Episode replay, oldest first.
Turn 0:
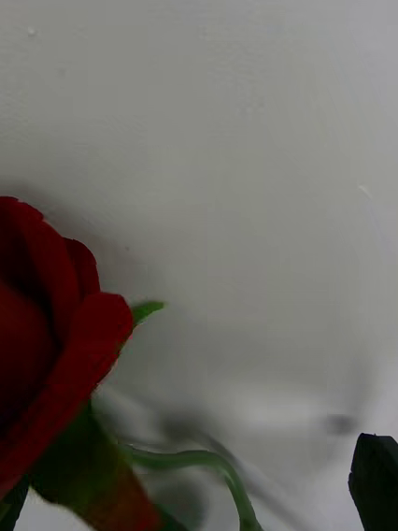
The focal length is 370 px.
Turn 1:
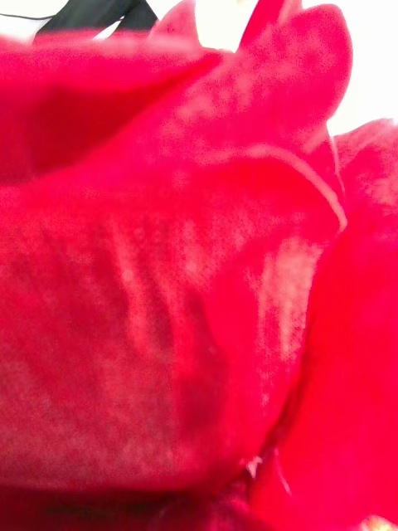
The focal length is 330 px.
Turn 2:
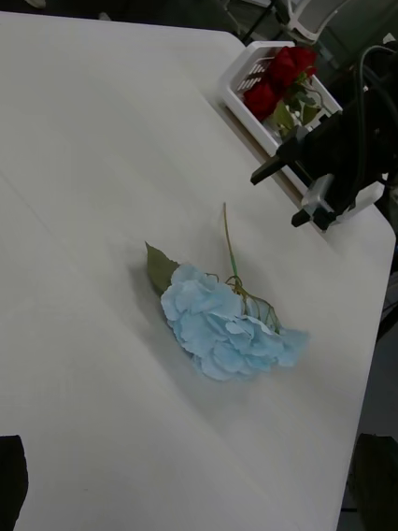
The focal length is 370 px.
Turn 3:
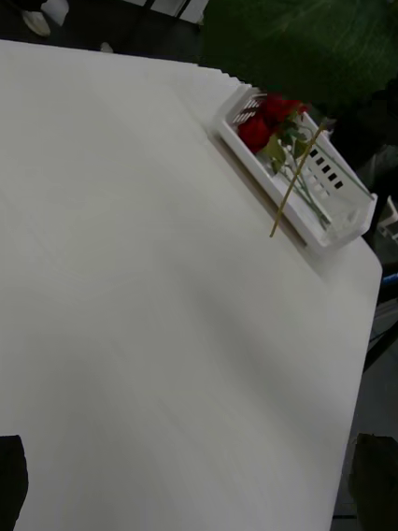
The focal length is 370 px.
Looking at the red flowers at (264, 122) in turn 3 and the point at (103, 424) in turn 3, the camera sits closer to the point at (103, 424) in turn 3.
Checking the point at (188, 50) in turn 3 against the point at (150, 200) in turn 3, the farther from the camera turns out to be the point at (188, 50) in turn 3.
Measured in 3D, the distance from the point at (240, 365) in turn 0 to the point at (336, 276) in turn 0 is 0.04 m.
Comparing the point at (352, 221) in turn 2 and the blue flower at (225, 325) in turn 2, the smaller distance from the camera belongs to the blue flower at (225, 325) in turn 2.
